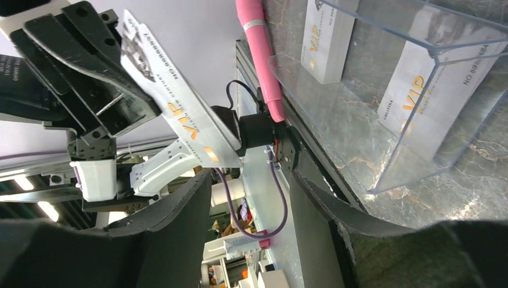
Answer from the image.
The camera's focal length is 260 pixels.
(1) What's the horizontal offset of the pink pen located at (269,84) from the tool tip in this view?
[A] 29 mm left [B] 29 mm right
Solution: [B] 29 mm right
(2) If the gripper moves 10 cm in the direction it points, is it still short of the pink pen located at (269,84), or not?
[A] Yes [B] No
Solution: [A] Yes
